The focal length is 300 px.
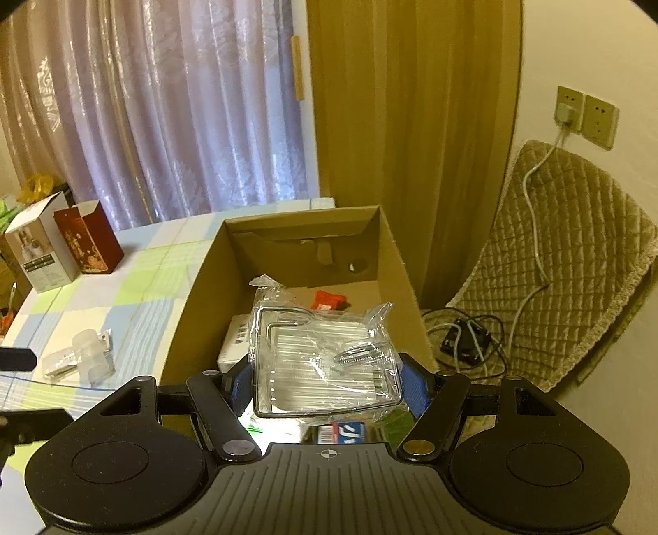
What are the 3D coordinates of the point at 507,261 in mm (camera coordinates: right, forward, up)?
(425, 640, 55)

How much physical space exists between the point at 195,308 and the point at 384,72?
56.3 cm

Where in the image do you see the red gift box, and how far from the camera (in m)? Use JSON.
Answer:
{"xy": [89, 239], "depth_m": 0.468}

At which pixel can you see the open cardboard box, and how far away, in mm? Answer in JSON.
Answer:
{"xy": [198, 313], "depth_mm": 297}

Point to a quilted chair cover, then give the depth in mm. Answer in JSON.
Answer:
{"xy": [576, 272], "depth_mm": 424}

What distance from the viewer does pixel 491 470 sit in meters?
0.045

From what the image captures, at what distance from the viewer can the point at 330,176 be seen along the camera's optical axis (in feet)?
2.155

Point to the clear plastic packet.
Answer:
(325, 362)

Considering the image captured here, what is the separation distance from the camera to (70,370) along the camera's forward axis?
357 millimetres

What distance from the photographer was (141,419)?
0.190 ft

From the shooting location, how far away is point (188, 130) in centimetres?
125.1

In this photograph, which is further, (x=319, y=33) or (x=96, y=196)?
(x=96, y=196)

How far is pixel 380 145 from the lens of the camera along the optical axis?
61.9 centimetres

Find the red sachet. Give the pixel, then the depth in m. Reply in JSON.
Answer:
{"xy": [327, 301], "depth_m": 0.420}

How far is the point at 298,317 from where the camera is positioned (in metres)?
0.138

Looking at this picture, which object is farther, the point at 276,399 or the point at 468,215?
the point at 468,215

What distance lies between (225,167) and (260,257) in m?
1.196

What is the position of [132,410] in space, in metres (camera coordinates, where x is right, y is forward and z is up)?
(-0.054, 0.068, -0.035)

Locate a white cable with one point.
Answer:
[534,230]

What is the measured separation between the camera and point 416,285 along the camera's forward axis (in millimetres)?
932

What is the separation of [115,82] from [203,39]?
46.0 centimetres

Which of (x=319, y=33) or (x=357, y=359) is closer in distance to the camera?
(x=357, y=359)

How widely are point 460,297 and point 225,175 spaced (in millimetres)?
1228
